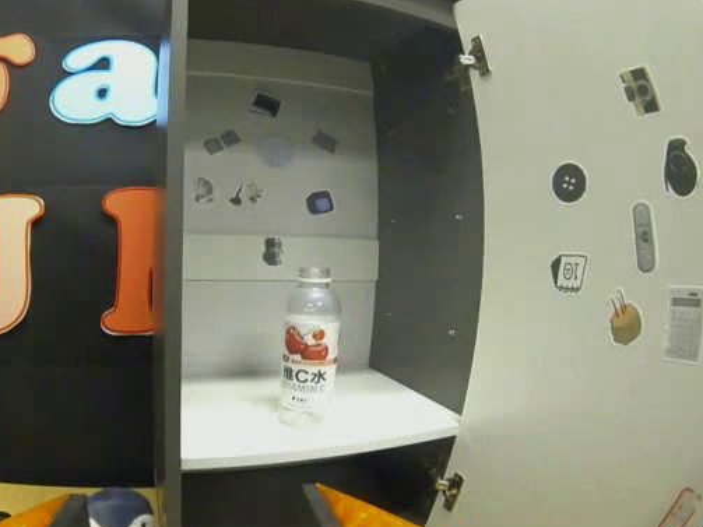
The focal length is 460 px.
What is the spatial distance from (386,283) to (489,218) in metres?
0.261

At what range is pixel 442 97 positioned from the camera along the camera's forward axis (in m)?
0.602

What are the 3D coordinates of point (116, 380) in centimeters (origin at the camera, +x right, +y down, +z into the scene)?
(-42.2, 24.9, 71.2)

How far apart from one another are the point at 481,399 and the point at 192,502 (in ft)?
1.410

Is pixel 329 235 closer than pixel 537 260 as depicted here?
No

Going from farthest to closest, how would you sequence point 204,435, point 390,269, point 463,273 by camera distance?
1. point 390,269
2. point 463,273
3. point 204,435

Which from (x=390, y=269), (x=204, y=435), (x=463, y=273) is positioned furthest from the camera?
(x=390, y=269)

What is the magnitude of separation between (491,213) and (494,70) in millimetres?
200

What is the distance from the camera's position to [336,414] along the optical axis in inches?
20.51

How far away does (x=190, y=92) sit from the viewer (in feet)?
2.094

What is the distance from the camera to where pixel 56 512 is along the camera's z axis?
10.0 cm

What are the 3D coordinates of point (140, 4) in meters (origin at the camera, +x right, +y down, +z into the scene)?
(-0.394, -0.672, 0.763)

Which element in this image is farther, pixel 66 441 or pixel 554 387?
pixel 66 441

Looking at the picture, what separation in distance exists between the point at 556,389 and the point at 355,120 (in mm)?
582

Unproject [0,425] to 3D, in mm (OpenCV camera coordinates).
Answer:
(-644, 360, 603)

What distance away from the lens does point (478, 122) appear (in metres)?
0.537

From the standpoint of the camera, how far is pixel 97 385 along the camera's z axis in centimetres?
69.5

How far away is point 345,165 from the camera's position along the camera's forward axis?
2.480 ft

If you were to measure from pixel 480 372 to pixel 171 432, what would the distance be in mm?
363

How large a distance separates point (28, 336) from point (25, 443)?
263mm

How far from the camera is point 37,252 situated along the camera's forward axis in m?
0.647

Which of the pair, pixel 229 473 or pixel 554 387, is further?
pixel 229 473

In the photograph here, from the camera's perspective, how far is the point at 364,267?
76.4 cm
